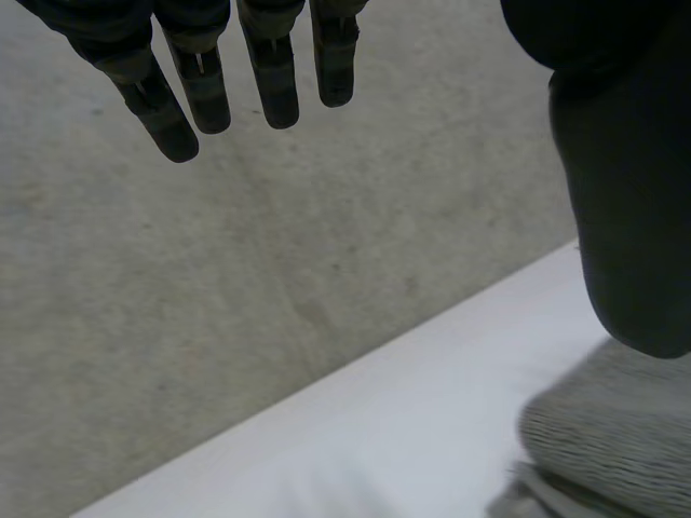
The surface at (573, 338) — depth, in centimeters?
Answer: about 51 centimeters
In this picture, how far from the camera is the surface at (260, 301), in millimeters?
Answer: about 643 millimeters
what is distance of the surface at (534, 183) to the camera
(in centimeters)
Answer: about 83 centimeters
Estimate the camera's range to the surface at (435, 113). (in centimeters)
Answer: about 76 centimeters
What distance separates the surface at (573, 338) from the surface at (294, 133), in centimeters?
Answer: about 49 centimeters
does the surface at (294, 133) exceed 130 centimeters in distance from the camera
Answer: nope
